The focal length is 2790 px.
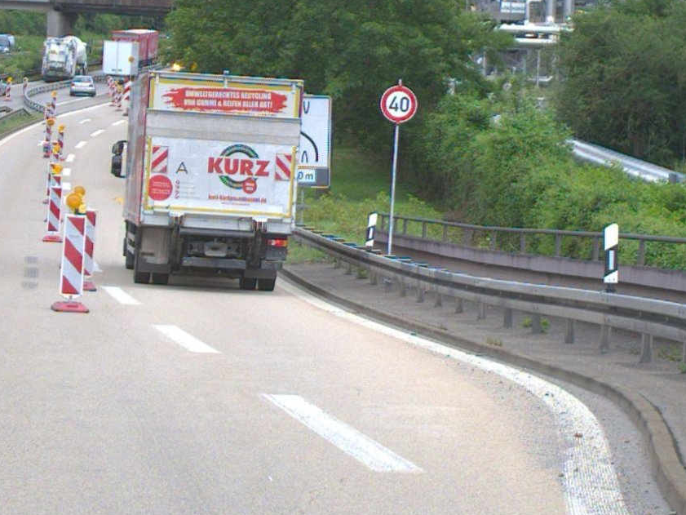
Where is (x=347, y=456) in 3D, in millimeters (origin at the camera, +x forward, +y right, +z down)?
(16739, 23, 1185)

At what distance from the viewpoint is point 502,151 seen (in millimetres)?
76845

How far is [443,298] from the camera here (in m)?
41.3

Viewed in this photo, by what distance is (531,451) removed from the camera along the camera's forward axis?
57.4 feet

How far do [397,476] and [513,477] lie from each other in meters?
0.67

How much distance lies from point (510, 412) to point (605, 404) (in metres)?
1.45

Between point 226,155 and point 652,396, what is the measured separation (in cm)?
2384

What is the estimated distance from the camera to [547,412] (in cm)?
2083

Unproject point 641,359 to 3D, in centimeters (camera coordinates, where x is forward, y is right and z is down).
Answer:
(2633, 279, 95)

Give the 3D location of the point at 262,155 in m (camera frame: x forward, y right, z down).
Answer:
(44.74, -1.30, -1.62)

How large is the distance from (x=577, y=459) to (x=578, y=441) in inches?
53.1

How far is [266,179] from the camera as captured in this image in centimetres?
4478

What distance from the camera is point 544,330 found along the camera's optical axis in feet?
105

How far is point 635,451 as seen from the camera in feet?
58.3

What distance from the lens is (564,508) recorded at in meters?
14.4

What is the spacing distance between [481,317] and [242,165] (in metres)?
9.43

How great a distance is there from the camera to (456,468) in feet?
53.6
